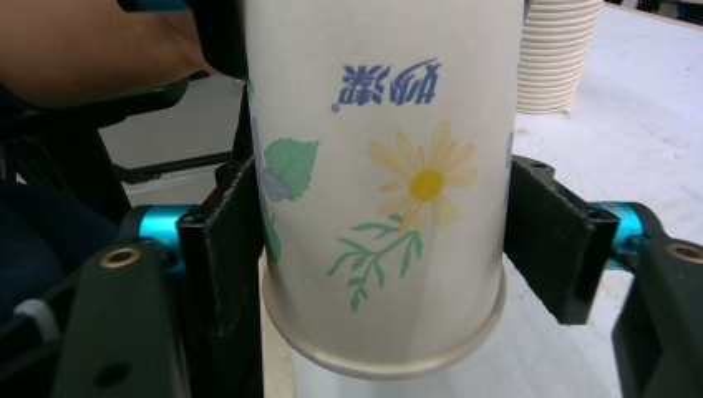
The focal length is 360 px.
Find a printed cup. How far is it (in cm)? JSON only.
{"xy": [383, 80], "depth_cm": 6.6}
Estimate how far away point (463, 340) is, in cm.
9.3
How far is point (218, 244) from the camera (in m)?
0.08
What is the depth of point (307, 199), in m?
0.08
